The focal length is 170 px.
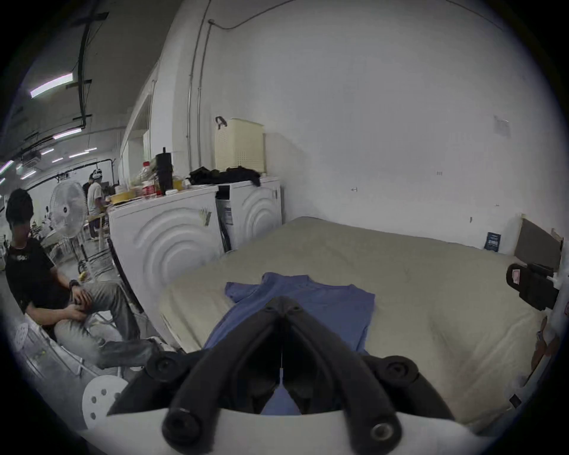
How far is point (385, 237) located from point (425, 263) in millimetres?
361

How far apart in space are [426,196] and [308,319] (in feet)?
4.257

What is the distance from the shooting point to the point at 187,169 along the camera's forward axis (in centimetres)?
143.1

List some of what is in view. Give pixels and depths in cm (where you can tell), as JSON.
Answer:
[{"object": "fan", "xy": [68, 208]}, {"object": "person", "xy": [47, 276]}, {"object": "limp blue short-sleeved cotton shirt", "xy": [310, 303], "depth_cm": 49.3}]

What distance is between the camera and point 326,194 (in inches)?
51.62

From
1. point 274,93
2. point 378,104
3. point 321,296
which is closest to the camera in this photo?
point 321,296

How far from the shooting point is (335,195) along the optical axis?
50.08 inches

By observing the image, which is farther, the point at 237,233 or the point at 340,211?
the point at 340,211

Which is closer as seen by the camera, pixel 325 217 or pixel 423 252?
pixel 423 252

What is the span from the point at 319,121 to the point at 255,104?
0.723 metres

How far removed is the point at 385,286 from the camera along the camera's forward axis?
0.523m

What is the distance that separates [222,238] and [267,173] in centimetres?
86.7

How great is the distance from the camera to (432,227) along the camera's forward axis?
91.2 cm

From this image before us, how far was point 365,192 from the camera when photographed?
113.7 cm

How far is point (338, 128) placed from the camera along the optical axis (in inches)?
42.85

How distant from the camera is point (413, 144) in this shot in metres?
0.837

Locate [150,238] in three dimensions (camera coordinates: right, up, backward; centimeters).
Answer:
(-55.8, -4.2, -55.1)

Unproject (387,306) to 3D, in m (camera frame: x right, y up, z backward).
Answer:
(0.325, -0.247, -0.432)
